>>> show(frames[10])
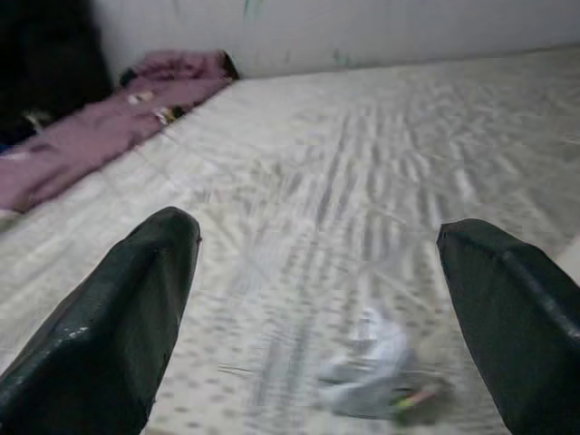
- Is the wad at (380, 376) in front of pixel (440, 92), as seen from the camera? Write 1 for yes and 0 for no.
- 1
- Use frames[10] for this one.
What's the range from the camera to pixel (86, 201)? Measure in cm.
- Estimated at 70.2 cm.
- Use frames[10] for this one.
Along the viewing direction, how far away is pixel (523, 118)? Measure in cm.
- The depth is 74.6 cm.
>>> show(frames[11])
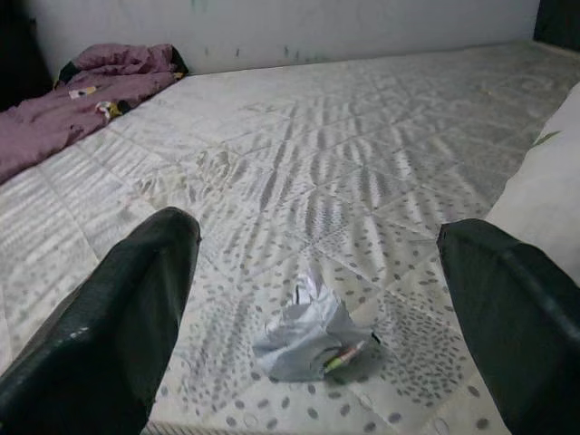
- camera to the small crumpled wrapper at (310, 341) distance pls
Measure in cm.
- 26.1 cm, roughly.
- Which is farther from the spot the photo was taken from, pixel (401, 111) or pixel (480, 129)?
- Looks like pixel (401, 111).
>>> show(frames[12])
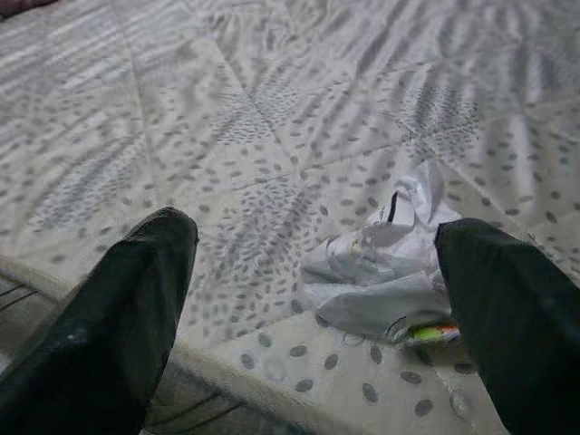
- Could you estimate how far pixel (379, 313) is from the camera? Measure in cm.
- The depth is 16.2 cm.
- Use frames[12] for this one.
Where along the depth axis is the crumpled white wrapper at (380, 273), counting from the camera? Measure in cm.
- Depth: 15.6 cm.
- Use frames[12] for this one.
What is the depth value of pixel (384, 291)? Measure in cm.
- I'd say 15.4 cm.
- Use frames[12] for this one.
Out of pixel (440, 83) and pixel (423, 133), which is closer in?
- Looks like pixel (423, 133).
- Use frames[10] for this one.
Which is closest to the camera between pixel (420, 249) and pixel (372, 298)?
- I'd say pixel (372, 298).
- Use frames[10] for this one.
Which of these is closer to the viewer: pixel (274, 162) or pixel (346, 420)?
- The nearer one is pixel (346, 420).
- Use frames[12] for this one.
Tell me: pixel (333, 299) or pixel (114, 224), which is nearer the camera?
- Pretty sure it's pixel (333, 299).
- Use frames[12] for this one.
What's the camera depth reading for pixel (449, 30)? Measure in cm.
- 42.0 cm.
